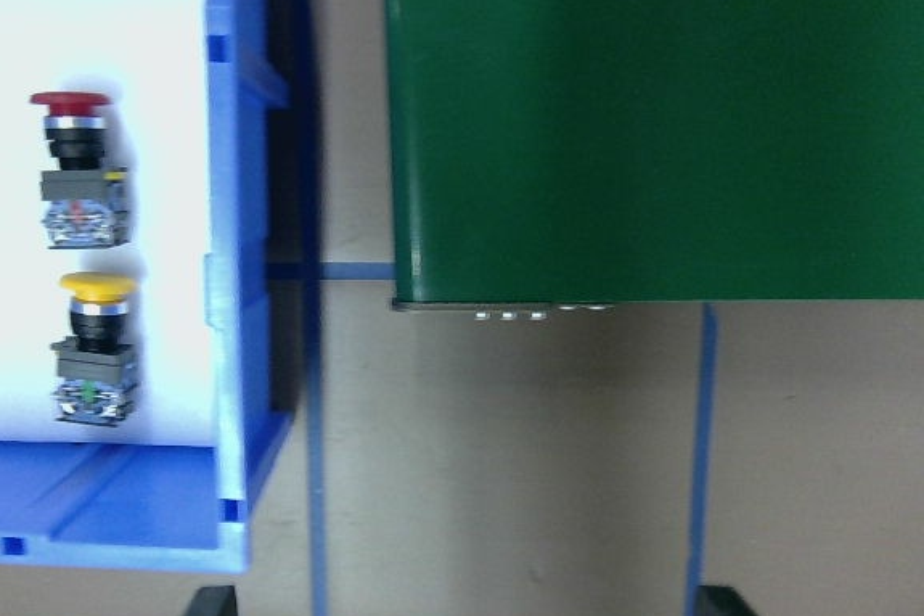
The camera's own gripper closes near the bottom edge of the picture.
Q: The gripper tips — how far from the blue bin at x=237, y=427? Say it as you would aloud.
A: one hundred ninety-three millimetres
